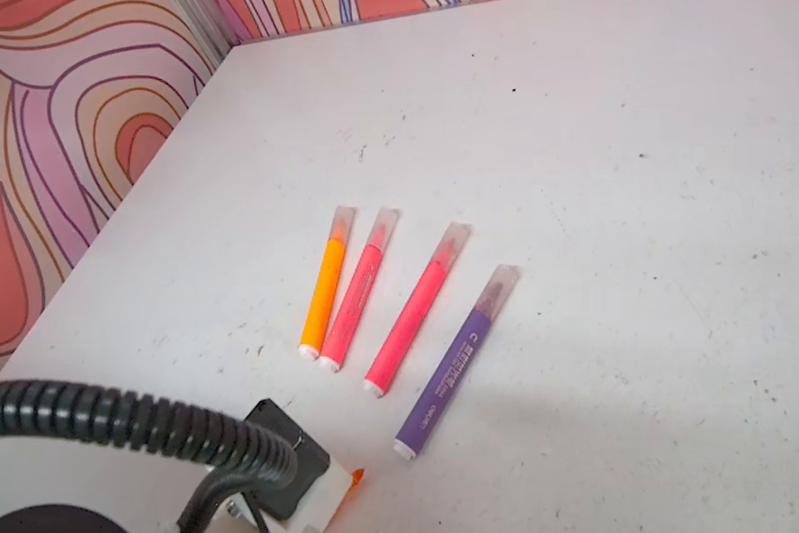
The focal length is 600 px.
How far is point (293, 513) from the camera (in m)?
0.239
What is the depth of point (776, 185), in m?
0.379
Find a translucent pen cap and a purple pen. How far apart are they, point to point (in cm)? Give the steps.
Translucent pen cap: at (504, 276), depth ≈ 41.4 cm
Purple pen: at (438, 393), depth ≈ 37.8 cm
Difference in the image plane ≈ 8.3 cm
Depth difference = 41.4 - 37.8 = 3.6 cm
Distance = √(difference in the image plane² + depth difference²) = √(8.3² + 3.6²) = 9.0 cm
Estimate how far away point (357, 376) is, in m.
0.418
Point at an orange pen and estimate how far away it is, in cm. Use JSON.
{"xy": [342, 213], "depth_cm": 51.7}
